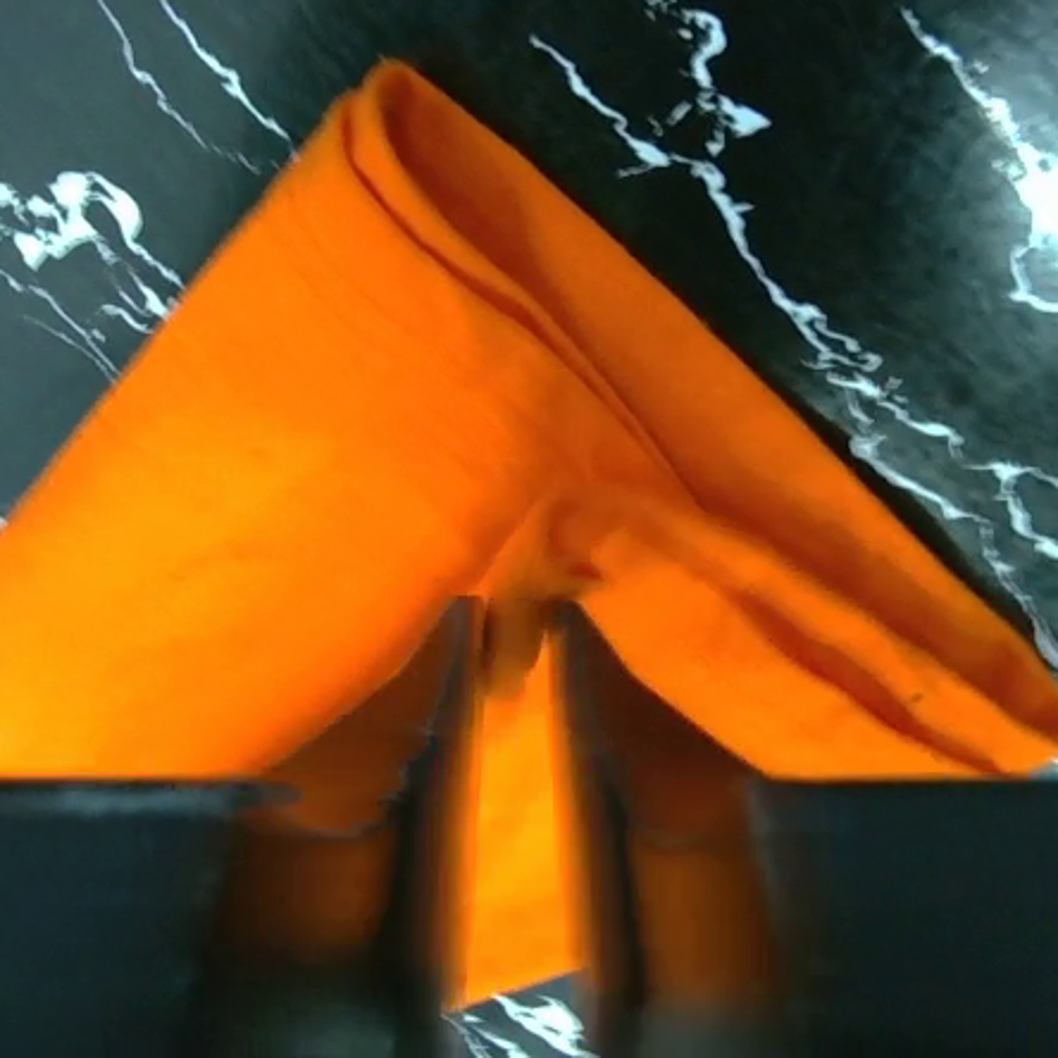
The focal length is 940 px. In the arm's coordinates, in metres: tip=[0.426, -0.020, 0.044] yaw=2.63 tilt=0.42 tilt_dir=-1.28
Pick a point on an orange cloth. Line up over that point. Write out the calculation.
Orange cloth: pixel (422, 391)
Where the gripper would land: (554, 536)
Offset right in the image ≈ -0.025 m
Offset up in the image ≈ 0.024 m
Image right, in the arm's axes = (cos(yaw), sin(yaw)) = (cos(2.63), sin(2.63)) = (-0.872, 0.490)
Image up, in the arm's axes = (-sin(yaw), cos(yaw)) = (-0.490, -0.872)
Move = offset right · image right + offset up · image up = -0.025 · (-0.872, 0.490) + 0.024 · (-0.490, -0.872) = (0.010, -0.033) m
New position = tip + move = (0.426, -0.020) + (0.010, -0.033) = (0.436, -0.053) m
Length of the move = √(0.010² + (-0.033)²) = 0.034 m
Already lined up (within 0.02 m)? 0.034 ≥ 0.02, so no
